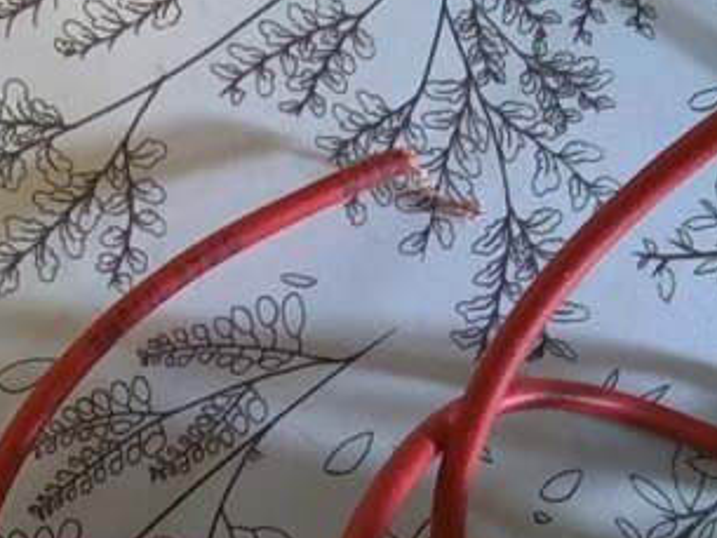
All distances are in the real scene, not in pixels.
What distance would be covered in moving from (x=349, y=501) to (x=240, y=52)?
54 millimetres

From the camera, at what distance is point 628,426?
0.11 m

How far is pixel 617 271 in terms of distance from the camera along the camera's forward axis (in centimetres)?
11.0

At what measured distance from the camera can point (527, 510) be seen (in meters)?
0.10

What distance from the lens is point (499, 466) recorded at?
10.3cm

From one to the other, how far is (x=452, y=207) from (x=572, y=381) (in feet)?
0.08

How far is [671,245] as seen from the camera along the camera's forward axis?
11.1cm

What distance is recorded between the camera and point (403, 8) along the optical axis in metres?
0.11

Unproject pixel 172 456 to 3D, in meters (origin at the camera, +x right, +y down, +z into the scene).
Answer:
(-0.020, 0.021, 0.098)

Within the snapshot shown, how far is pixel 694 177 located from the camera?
11.3 cm

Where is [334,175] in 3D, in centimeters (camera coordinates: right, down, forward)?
(-0.3, -1.1, 10.8)

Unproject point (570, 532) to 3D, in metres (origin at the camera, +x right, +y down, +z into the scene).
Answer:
(0.023, 0.029, 0.102)

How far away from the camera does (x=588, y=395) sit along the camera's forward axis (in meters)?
0.10

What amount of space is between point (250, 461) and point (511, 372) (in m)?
0.03

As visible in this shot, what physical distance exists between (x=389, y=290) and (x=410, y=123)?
2.0 centimetres

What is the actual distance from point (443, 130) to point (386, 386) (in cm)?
3.1

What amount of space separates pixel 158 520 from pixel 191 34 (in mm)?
57

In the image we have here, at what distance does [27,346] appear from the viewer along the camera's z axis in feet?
0.32
